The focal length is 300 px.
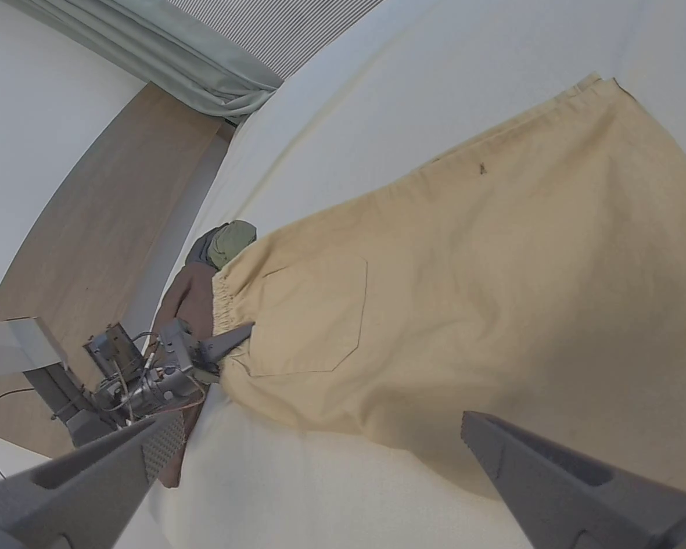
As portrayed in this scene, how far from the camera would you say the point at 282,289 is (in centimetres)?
34.2

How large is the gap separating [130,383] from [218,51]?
1236 mm

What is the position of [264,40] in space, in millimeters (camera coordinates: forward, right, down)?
(1027, -317, -981)

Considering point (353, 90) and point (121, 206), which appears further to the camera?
point (121, 206)

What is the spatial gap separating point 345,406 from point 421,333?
0.08 m

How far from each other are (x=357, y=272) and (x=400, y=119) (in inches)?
8.96

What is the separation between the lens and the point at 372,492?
0.19 metres

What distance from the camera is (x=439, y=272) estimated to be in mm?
236

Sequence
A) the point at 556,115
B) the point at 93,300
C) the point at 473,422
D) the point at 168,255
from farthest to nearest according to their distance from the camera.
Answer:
the point at 168,255 > the point at 93,300 > the point at 556,115 > the point at 473,422

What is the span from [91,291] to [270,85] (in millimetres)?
1070

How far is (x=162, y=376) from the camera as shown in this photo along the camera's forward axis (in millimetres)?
305

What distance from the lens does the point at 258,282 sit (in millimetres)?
371

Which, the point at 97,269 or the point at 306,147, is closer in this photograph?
the point at 306,147

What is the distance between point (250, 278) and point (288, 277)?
0.06 m

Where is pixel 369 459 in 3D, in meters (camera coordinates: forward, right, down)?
(0.209, 0.022, 0.140)

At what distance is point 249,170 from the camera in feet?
2.47

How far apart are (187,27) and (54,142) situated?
0.67 metres

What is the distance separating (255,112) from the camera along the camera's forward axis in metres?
1.16

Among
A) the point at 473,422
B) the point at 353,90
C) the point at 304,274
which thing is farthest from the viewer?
the point at 353,90

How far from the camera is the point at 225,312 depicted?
384 millimetres

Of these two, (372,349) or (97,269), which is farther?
(97,269)

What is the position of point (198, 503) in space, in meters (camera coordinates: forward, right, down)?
(0.314, -0.185, 0.306)

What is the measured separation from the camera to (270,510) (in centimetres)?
24.0
